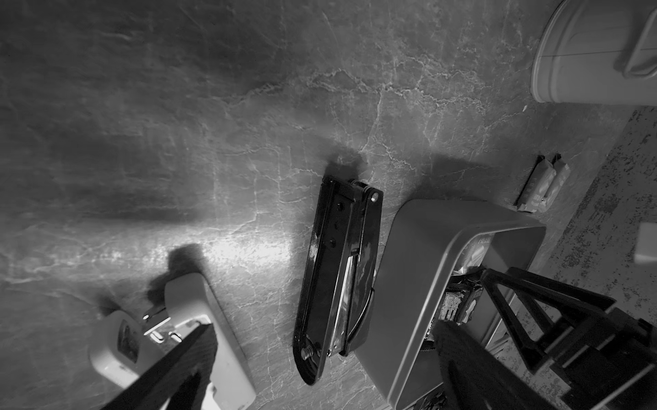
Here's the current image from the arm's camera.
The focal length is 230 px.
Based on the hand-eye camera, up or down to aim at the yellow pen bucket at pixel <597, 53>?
up

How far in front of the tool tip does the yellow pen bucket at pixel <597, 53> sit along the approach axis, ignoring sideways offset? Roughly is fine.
16 cm

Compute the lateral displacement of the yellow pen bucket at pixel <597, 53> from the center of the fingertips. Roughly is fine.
23 cm to the right

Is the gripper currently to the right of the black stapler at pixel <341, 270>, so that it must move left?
no

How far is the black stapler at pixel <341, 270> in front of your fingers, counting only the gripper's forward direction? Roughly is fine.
6 cm

